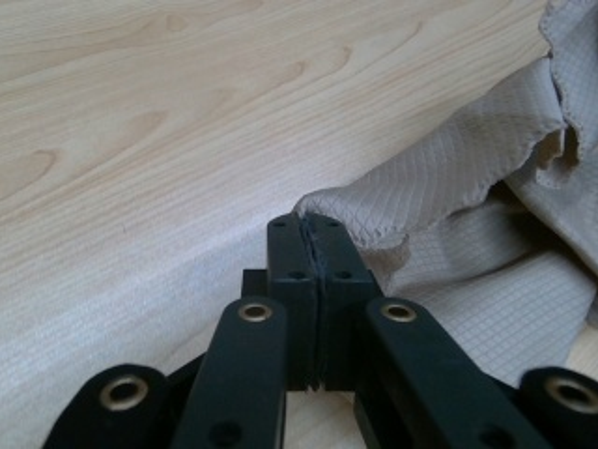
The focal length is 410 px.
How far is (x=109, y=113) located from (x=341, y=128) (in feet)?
0.359

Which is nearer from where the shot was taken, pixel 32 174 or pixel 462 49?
pixel 32 174

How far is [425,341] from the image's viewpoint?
66 mm

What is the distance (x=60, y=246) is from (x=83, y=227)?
0.010 metres

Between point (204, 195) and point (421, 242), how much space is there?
0.293 ft

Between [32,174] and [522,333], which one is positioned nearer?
[522,333]

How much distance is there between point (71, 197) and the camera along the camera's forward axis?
0.496 feet

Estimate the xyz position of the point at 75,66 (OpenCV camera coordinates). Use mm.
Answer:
(-108, -77, 187)

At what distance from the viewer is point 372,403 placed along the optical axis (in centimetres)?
7.3

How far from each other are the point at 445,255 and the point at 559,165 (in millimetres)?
51

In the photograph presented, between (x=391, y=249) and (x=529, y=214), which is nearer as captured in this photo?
(x=391, y=249)

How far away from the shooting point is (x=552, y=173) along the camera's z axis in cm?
16.0

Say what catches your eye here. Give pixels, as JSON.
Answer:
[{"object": "cloth", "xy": [464, 159]}]

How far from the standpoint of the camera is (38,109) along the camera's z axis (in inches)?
6.64

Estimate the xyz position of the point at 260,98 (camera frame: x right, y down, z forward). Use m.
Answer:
(-0.020, -0.063, 0.202)

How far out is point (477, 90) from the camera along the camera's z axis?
0.793ft

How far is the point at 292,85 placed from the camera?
0.695 feet

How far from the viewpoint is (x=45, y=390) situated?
0.117 metres
